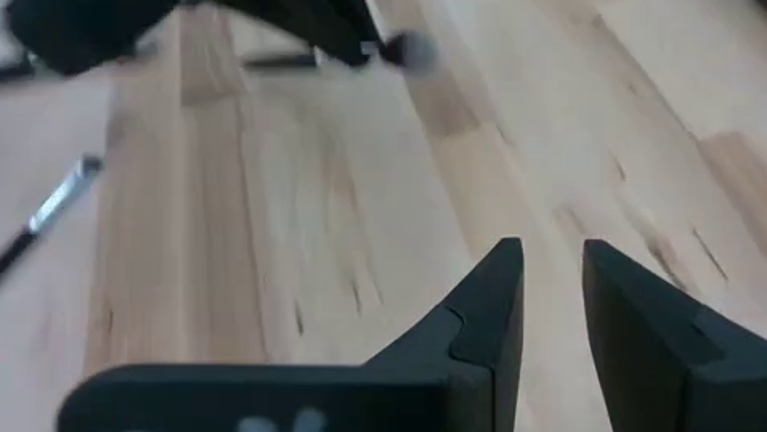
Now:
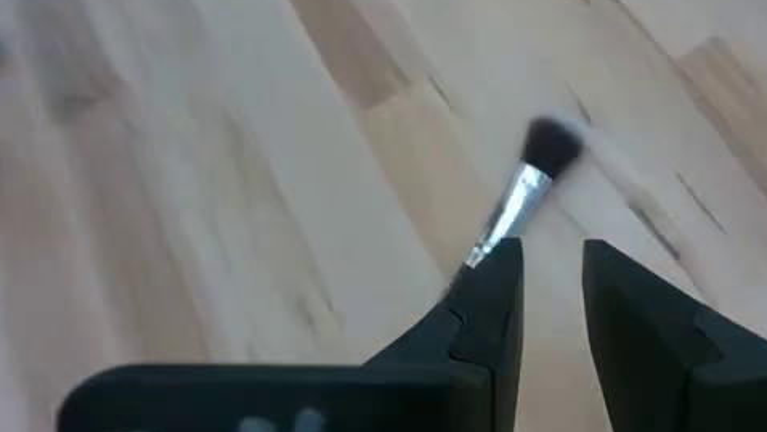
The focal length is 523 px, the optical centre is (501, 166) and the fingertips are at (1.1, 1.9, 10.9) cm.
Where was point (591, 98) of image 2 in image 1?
[626, 160]
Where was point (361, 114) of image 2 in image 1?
[436, 142]
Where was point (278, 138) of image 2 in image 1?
[363, 148]
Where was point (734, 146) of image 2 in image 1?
[743, 215]
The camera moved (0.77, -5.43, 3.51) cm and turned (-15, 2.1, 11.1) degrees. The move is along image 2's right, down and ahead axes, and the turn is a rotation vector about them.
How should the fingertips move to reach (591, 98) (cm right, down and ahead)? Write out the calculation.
Match in image 1: (626, 160)
Lens distortion: small
With the camera's turn undone = (626, 160) rotated by (15, -2.1, -11.1) degrees = (594, -3)
Shift in y = -3 - 98 = -101 px
Pixels from centre = -3 - 166 = -169 px
Depth = (focal length · move down - pixels from centre · move ahead) / shift = (523 · (-5.43) - (-169) · 3.51) / (-101) = (-2839.89 - (-593.19)) / (-101) = -2246.7 / (-101) = 22.2 cm
Right of the camera = (x - centre x) · depth / focal length = (591 - 501) · 22.2 / 523 = 3.8 cm
Down from the camera = (y - centre y) · depth / focal length = (98 - 166) · 22.2 / 523 = -2.9 cm
From the fingertips = (right, down, depth) - fingertips = (3.8, -2.9, 22.2) - (1.1, 1.9, 10.9) = (2.7, -4.8, 11.3) cm
Between the fingers? no
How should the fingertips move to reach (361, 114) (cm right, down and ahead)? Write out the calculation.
Match in image 1: (436, 142)
Lens distortion: small
With the camera's turn undone = (436, 142) rotated by (15, -2.1, -11.1) degrees = (396, 16)
Shift in y = 16 - 114 = -98 px
Pixels from centre = 16 - 166 = -150 px
Depth = (focal length · move down - pixels from centre · move ahead) / shift = (523 · (-5.43) - (-150) · 3.51) / (-98) = (-2839.89 - (-526.5)) / (-98) = -2313.39 / (-98) = 23.6 cm
Right of the camera = (x - centre x) · depth / focal length = (361 - 501) · 23.6 / 523 = -6.3 cm
Down from the camera = (y - centre y) · depth / focal length = (114 - 166) · 23.6 / 523 = -2.3 cm
From the fingertips = (right, down, depth) - fingertips = (-6.3, -2.3, 23.6) - (1.1, 1.9, 10.9) = (-7.4, -4.2, 12.7) cm
Between the fingers? no
